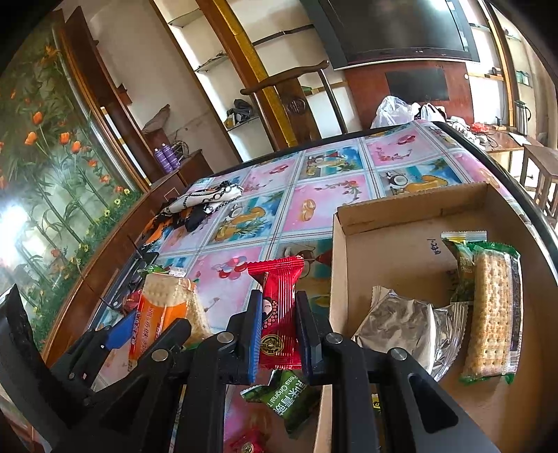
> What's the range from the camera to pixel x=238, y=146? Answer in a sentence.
The camera sees pixel x=238, y=146 at a depth of 55.7 inches.
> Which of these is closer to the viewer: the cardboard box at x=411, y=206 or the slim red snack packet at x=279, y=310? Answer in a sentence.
In the depth comparison of the cardboard box at x=411, y=206 and the slim red snack packet at x=279, y=310, the closer one is the slim red snack packet.
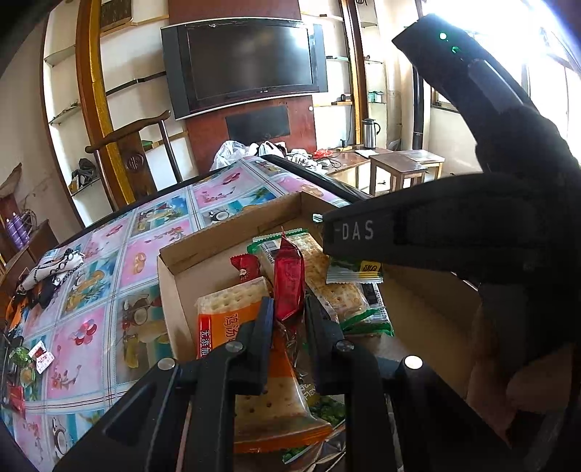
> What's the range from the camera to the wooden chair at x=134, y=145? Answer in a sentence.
The camera sees the wooden chair at x=134, y=145 at a depth of 31.2 inches.
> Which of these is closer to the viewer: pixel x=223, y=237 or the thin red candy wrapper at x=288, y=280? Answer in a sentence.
In the depth comparison of pixel x=223, y=237 and the thin red candy wrapper at x=288, y=280, the closer one is the thin red candy wrapper at x=288, y=280.
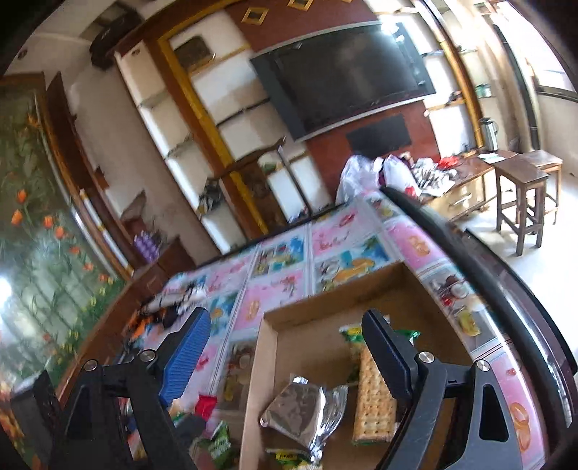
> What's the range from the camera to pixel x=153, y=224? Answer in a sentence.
The camera sees pixel x=153, y=224 at a depth of 67.8 inches.
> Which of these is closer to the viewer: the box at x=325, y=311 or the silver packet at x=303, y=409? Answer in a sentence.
In the depth comparison of the box at x=325, y=311 and the silver packet at x=303, y=409, the closer one is the silver packet.
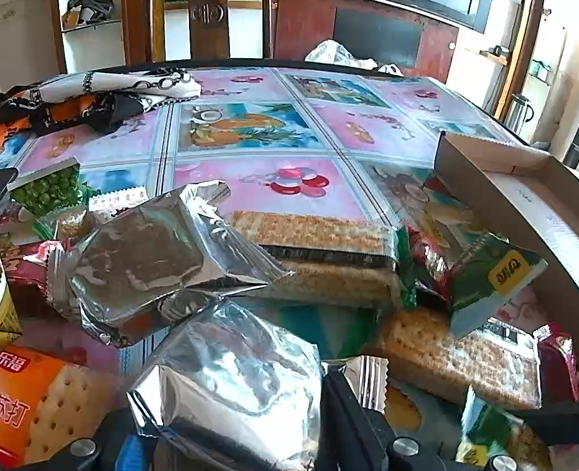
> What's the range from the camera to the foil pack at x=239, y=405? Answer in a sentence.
The camera sees the foil pack at x=239, y=405 at a depth of 3.4 inches.
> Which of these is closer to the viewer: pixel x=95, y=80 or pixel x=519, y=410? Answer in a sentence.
In the depth comparison of pixel x=95, y=80 and pixel x=519, y=410, the closer one is pixel x=519, y=410.
